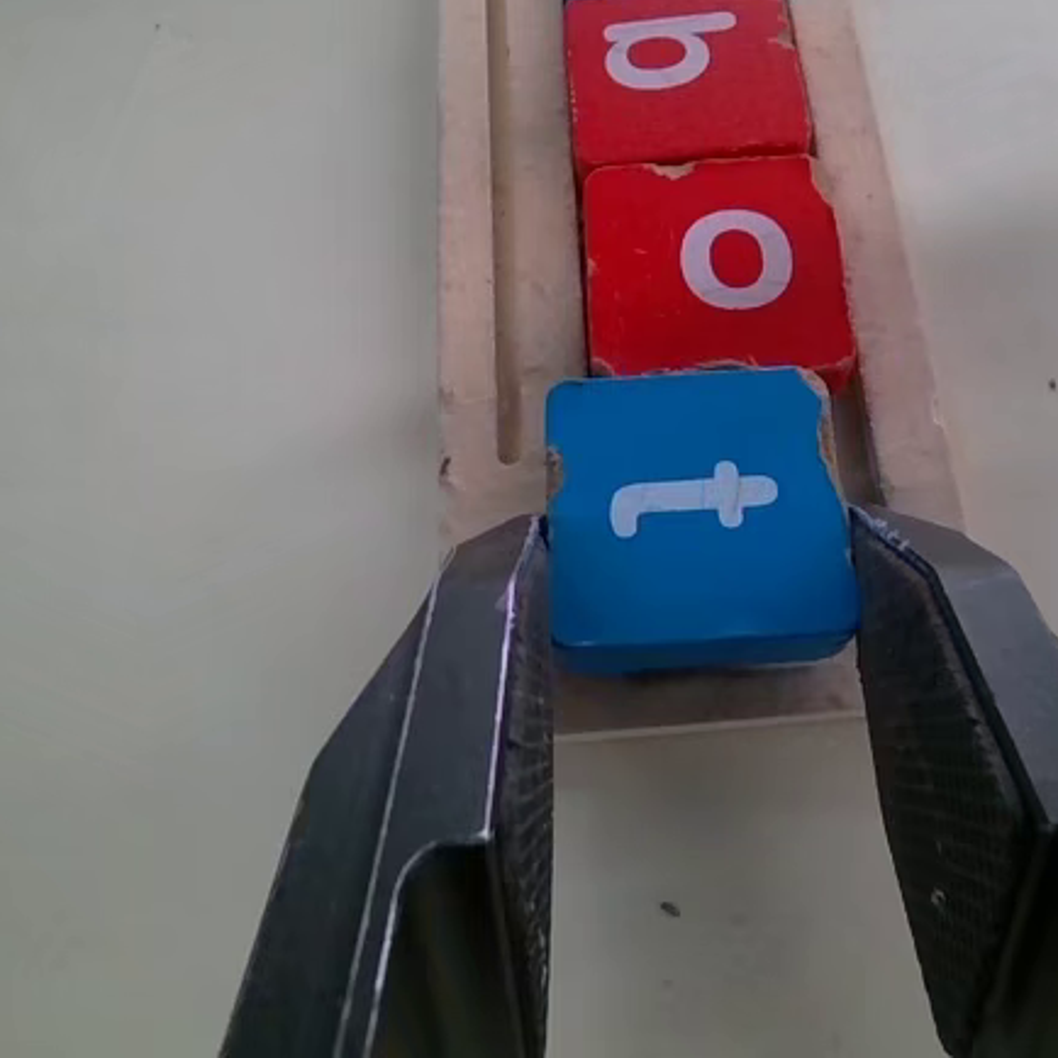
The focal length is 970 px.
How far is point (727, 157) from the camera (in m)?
0.122
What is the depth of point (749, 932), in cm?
9.0
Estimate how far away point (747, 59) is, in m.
0.126
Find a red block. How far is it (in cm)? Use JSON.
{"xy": [683, 71], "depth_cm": 12.6}
